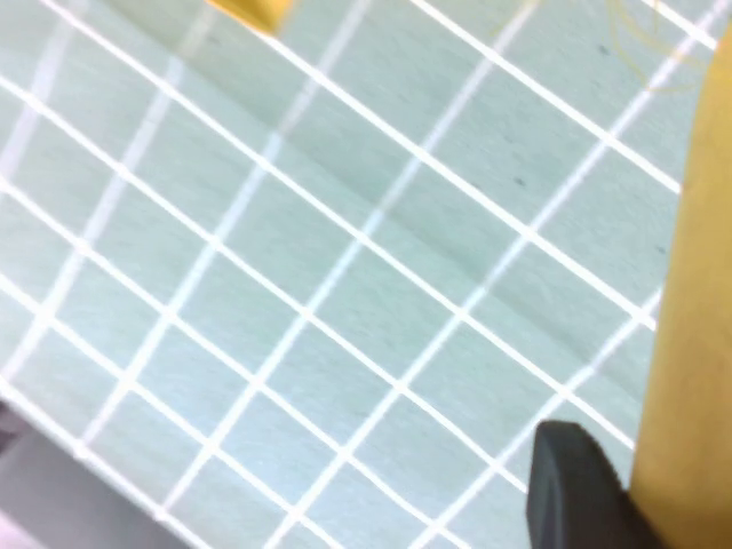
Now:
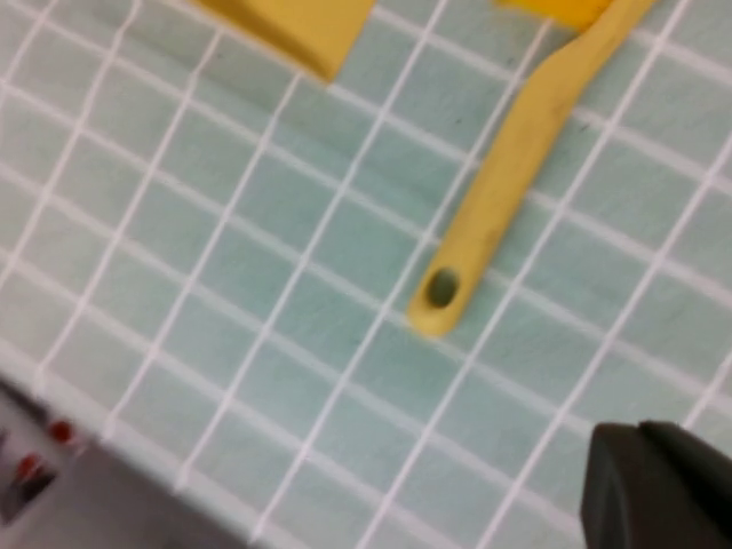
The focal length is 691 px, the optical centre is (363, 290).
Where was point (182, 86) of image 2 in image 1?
[160, 70]
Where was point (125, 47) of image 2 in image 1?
[88, 5]
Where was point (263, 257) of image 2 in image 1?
[256, 301]
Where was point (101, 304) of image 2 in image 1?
[67, 320]
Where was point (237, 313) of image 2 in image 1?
[222, 358]
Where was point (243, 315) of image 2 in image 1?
[229, 361]
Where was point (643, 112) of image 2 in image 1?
out of view
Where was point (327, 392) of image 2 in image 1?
[320, 460]
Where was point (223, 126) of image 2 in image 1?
[213, 132]
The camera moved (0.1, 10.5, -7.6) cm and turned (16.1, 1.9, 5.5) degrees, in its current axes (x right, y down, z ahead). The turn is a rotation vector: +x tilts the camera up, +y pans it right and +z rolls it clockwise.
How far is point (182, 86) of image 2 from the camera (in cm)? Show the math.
Match in image 1: (160, 70)
Lens distortion: small
Corrected for the turn = (160, 70) rotated by (-16.1, -1.9, -5.5) degrees = (134, 290)
Shift in y = 290 - 86 = 204 px
Pixels from centre = 290 - 290 = 0 px
Depth = (focal length · move down - pixels from centre · move ahead) / shift = (691 · 10.5 - 0 · (-7.6)) / 204 = (7255.5 - 0) / 204 = 7255.5 / 204 = 35.6 cm
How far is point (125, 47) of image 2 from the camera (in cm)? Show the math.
Match in image 1: (88, 5)
Lens distortion: small
Corrected for the turn = (88, 5) rotated by (-16.1, -1.9, -5.5) degrees = (64, 238)
Shift in y = 238 - 47 = 191 px
Pixels from centre = 238 - 290 = -52 px
Depth = (focal length · move down - pixels from centre · move ahead) / shift = (691 · 10.5 - (-52) · (-7.6)) / 191 = (7255.5 - 395.2) / 191 = 6860.3 / 191 = 35.9 cm
